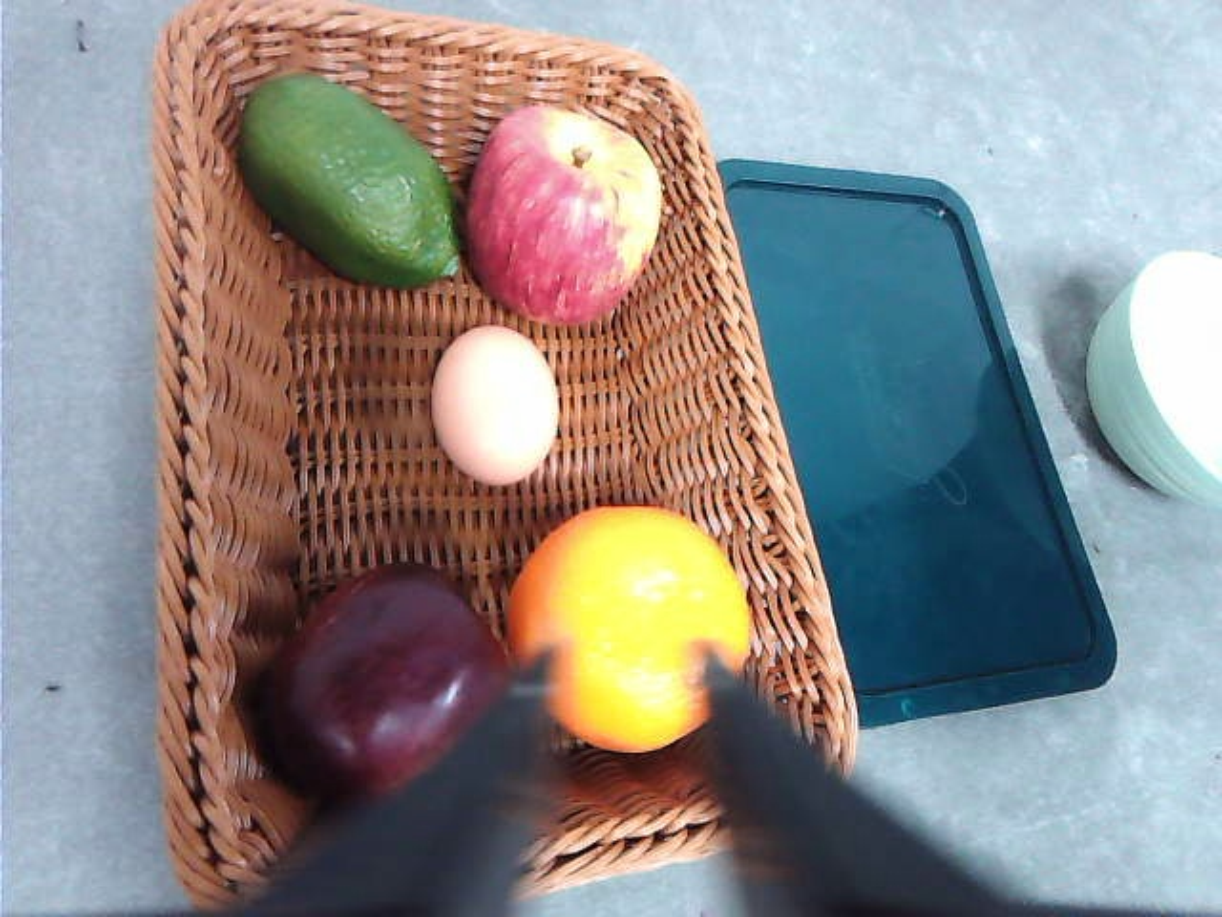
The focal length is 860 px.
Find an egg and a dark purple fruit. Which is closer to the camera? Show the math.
Egg: at (495, 405), depth ≈ 29.1 cm
Dark purple fruit: at (379, 679), depth ≈ 22.7 cm
Compare the depths: 22.7 < 29.1
Closer: dark purple fruit
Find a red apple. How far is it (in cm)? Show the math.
Location: (564, 211)
Opposite edges: (525, 315), (597, 119)
Apparent size = √((597 − 525)² + (315 − 119)²) = 209 px
True size ≈ 7.6 cm
Depth = focal length × true size ÷ apparent size = 860 × 7.6 ÷ 209 = 31.3 cm
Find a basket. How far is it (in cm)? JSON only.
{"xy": [210, 476], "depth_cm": 23.9}
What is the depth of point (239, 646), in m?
0.241
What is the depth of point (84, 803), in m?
0.254
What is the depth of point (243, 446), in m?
0.264
